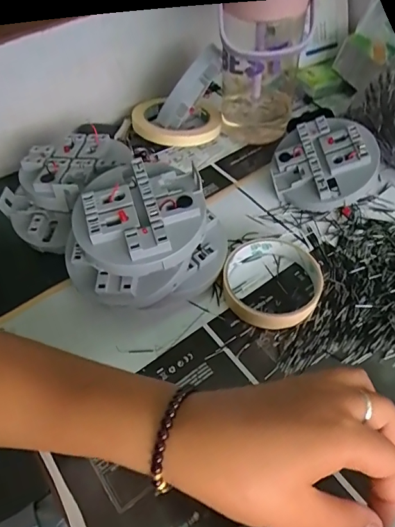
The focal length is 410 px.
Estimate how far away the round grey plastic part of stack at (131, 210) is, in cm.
31.9
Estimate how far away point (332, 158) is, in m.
0.40
